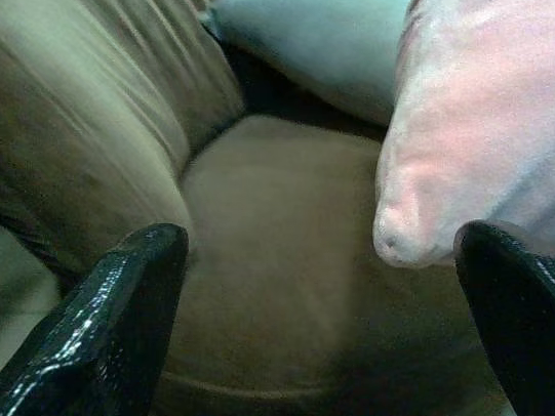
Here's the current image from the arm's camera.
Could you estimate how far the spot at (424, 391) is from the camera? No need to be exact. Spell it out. thirty-six centimetres
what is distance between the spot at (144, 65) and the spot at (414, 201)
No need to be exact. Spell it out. fifty-three centimetres
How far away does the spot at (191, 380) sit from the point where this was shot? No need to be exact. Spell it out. thirty-nine centimetres
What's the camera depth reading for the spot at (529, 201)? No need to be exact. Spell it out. thirteen centimetres
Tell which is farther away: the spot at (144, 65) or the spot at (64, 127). the spot at (144, 65)
